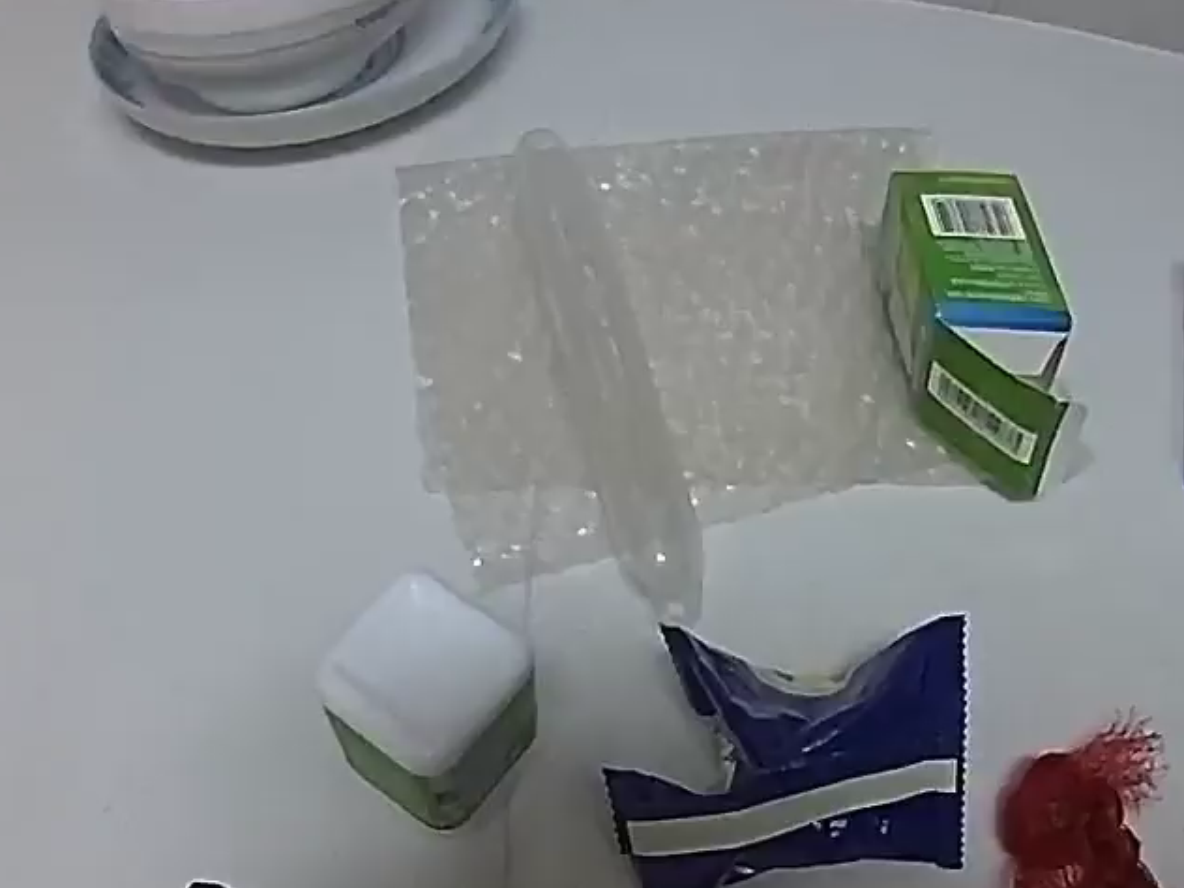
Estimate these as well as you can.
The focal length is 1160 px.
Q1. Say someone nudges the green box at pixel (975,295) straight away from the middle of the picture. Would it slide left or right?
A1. right

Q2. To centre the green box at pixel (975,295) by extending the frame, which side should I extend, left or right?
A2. right

